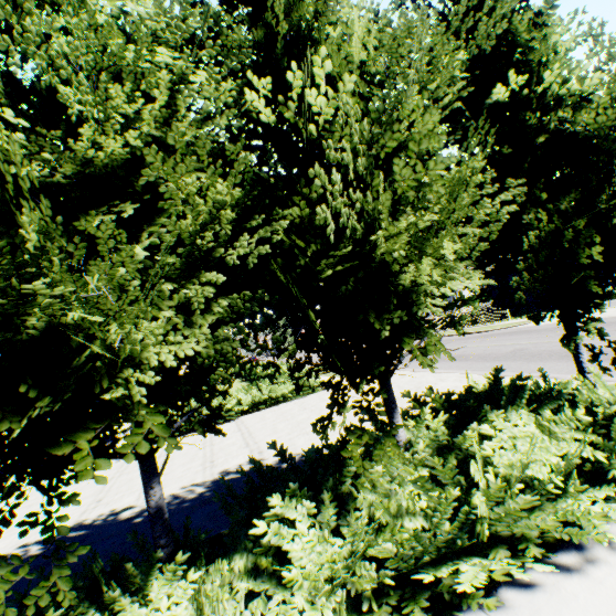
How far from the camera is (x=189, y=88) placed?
312 centimetres

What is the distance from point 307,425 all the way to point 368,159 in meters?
9.37

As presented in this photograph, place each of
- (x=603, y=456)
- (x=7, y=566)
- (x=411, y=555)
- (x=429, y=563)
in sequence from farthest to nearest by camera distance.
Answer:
(x=603, y=456) > (x=429, y=563) > (x=411, y=555) > (x=7, y=566)

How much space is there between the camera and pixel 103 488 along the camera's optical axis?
9.97 m

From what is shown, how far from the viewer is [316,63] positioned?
2716mm

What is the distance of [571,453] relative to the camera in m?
3.82

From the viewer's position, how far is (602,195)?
4.11 m

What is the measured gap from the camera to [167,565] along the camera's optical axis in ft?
9.99

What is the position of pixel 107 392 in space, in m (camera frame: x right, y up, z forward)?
(-1.43, -0.60, 2.58)

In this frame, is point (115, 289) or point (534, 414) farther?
point (534, 414)

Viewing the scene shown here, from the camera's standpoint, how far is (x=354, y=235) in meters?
3.28

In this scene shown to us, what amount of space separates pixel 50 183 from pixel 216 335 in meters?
1.52

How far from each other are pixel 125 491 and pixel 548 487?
9.35 meters

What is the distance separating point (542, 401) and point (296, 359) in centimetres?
318

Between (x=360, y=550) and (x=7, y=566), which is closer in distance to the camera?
(x=7, y=566)

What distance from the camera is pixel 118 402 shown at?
250 centimetres

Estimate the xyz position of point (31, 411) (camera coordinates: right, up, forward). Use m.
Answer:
(-1.70, -0.63, 2.23)

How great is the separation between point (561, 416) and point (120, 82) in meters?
6.16

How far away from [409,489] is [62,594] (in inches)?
109

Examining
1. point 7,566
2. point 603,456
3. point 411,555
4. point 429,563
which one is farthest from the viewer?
point 603,456

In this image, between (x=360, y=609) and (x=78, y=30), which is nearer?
(x=78, y=30)

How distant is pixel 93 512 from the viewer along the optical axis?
8.20 meters

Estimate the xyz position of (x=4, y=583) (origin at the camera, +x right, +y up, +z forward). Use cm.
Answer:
(-190, -172, 232)
